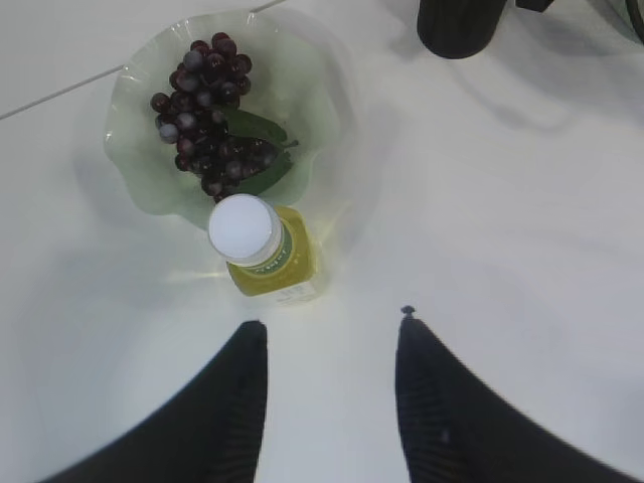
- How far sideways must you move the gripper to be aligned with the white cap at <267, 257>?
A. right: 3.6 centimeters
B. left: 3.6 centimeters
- B
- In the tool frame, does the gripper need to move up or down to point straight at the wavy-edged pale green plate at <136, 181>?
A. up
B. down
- B
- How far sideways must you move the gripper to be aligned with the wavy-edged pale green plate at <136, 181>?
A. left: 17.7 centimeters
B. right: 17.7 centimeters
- A
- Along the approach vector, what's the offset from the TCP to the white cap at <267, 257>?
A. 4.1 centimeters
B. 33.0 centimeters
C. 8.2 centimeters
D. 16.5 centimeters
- D
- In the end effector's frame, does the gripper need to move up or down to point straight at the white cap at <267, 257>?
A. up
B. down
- B
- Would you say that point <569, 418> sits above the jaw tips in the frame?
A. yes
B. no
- B
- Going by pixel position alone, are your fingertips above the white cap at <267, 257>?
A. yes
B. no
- B
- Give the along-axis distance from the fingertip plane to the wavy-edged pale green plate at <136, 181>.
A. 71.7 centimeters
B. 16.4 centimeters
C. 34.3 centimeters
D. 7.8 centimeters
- C
